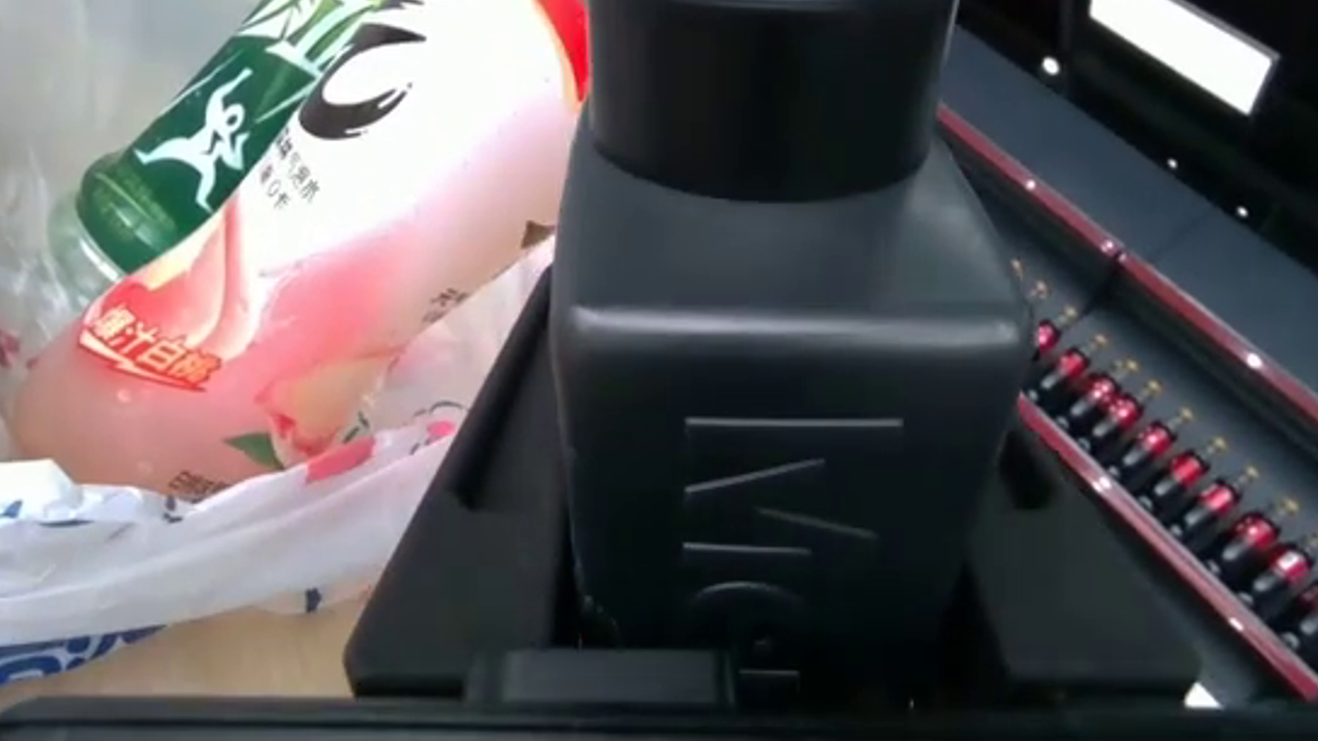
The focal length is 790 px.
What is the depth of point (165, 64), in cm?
29.0
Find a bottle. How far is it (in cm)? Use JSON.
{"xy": [216, 366], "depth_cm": 18.2}
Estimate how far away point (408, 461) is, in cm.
20.2
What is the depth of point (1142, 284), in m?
1.972
